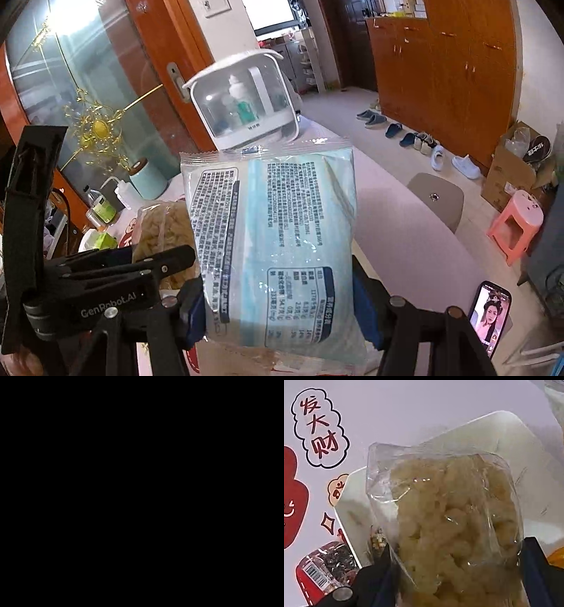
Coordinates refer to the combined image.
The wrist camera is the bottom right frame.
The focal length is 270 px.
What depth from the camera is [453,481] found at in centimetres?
10.2

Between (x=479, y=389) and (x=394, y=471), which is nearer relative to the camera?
(x=394, y=471)

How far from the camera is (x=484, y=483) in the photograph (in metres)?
0.106

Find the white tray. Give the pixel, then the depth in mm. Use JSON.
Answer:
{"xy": [505, 429], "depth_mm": 338}

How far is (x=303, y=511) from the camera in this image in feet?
1.185

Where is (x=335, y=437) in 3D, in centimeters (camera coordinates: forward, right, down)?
(42.4, -14.9, -9.1)

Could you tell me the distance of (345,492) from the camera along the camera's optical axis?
11.65 inches

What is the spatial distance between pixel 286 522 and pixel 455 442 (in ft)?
0.862

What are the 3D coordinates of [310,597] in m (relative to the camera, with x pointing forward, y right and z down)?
(0.304, -0.147, 0.132)

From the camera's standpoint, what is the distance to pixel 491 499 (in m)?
0.106

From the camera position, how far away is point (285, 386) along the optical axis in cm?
50.2

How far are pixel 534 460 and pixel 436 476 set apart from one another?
25.6 centimetres

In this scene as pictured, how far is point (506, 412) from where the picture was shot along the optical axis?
12.53 inches

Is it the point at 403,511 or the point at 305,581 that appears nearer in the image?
the point at 403,511

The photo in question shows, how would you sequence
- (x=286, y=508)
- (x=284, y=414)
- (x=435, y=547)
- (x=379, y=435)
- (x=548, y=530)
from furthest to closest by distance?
(x=284, y=414), (x=379, y=435), (x=286, y=508), (x=548, y=530), (x=435, y=547)

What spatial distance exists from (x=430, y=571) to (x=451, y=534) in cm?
1.6

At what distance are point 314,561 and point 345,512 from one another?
0.094 metres

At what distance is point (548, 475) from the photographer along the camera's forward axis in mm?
302
